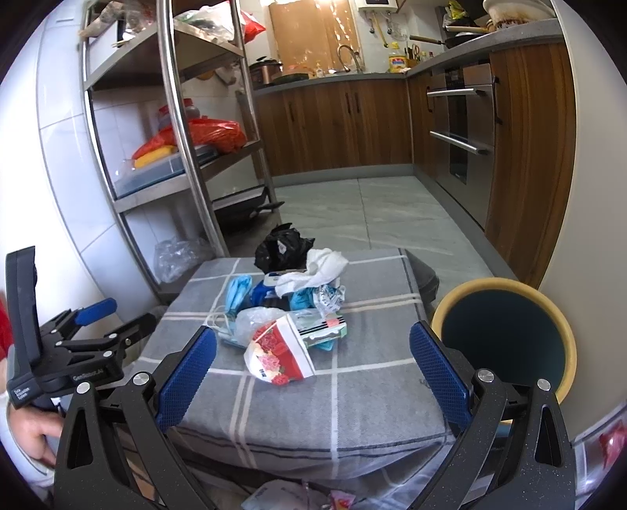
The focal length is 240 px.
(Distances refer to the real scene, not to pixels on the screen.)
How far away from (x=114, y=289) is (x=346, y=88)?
5.573 ft

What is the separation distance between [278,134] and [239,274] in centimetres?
141.1

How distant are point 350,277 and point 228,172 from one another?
3.731ft

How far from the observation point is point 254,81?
56.84 inches

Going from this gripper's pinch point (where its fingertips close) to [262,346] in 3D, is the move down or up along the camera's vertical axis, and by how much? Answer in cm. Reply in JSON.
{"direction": "down", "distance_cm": 7.1}

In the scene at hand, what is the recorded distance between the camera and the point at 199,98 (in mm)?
993

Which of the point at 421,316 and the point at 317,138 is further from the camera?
the point at 317,138

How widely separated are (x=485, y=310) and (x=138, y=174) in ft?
2.788

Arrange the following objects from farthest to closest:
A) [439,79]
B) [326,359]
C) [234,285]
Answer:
[439,79] > [234,285] > [326,359]

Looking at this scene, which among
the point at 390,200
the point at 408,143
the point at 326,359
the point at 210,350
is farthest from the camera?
the point at 408,143

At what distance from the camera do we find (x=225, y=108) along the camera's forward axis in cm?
127.6

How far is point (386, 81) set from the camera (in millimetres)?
1260

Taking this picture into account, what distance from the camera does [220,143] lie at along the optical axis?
1.932 feet

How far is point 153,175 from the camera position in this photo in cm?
49.0

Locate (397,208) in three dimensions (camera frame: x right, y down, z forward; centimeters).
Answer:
(44.0, -27.3, 121.4)

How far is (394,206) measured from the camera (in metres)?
1.232

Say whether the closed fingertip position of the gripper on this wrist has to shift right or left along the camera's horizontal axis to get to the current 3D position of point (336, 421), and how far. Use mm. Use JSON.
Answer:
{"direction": "right", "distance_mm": 25}

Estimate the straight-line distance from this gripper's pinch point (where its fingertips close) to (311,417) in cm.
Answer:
19.7

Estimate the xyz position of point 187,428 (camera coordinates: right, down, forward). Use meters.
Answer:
(-0.182, 0.242, 0.247)

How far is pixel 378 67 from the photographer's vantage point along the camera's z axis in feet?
5.105

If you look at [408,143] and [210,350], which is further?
[408,143]

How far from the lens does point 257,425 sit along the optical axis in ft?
0.805

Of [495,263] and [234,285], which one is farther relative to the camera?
[495,263]

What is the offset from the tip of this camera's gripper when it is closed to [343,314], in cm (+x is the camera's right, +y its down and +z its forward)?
(4.6, 5.4, 26.0)

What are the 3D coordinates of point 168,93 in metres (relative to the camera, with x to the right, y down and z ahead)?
(-0.318, -0.362, 0.362)

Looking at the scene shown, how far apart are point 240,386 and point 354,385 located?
158 millimetres

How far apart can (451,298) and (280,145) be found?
1.647 meters
